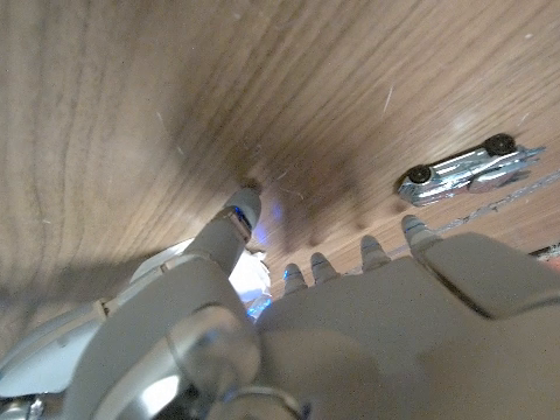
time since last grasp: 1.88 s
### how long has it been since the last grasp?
it's been 1.88 seconds since the last grasp.

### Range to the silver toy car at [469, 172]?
14.9 centimetres

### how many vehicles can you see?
just one

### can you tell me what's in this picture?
a pale robot hand is reaching over a wood-grain surface with a shiny silver toy car lying on its side and something white and shiny partly hidden behind the hand.

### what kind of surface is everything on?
a brown wood-grain surface

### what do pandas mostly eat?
pandas mostly eat bamboo.

